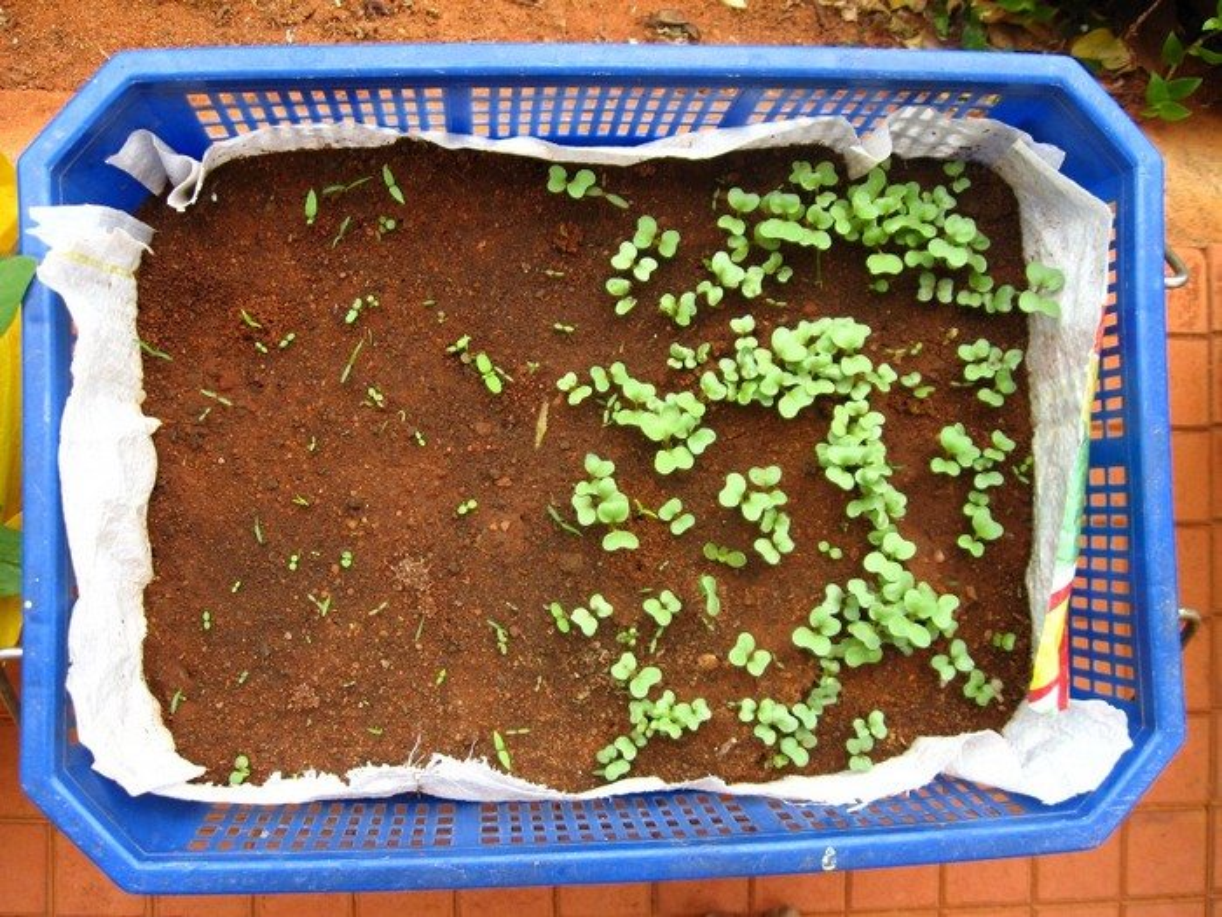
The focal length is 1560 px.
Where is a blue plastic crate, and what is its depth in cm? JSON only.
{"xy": [613, 116], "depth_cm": 83.6}
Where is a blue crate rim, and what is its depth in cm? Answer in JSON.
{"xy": [648, 72], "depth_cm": 77.2}
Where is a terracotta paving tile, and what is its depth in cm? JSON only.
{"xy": [405, 903], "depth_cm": 98.7}
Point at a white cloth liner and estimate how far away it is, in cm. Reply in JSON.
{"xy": [128, 467], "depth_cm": 83.1}
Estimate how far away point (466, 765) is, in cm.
84.9
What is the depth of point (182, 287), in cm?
84.5
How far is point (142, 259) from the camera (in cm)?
84.2
